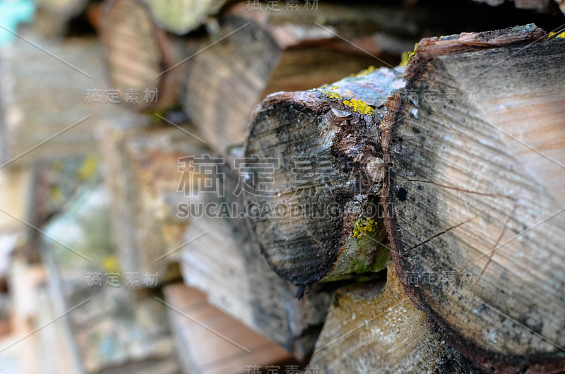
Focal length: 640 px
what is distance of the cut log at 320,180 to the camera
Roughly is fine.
0.29m

